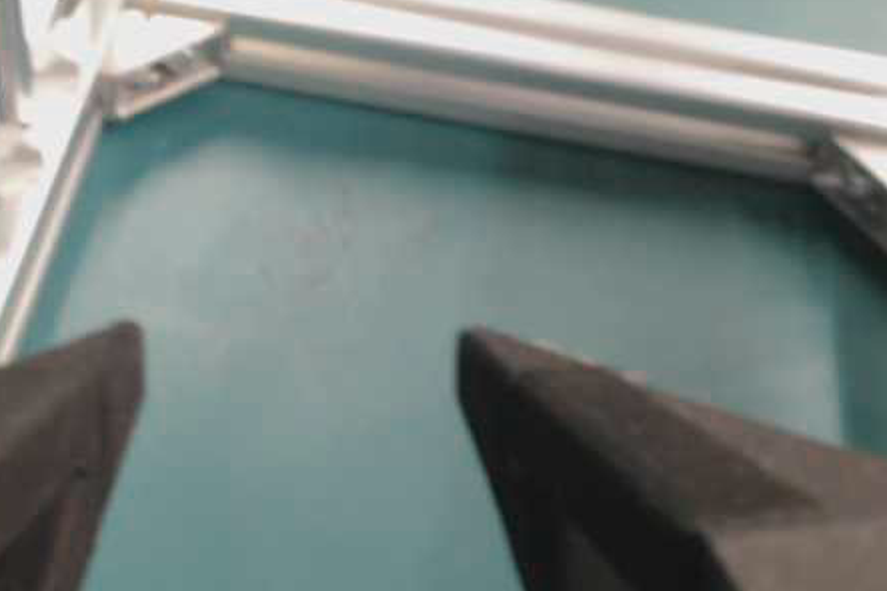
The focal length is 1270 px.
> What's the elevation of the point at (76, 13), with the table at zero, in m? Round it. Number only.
0.03
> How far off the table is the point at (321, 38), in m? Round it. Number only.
0.02
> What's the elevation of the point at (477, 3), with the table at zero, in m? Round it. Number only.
0.03
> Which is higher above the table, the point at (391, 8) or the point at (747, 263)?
point at (391, 8)
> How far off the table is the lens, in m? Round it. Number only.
0.27
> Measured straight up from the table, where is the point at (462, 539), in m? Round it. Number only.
0.00
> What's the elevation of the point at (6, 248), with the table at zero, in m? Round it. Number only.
0.03
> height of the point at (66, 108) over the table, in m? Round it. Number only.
0.03
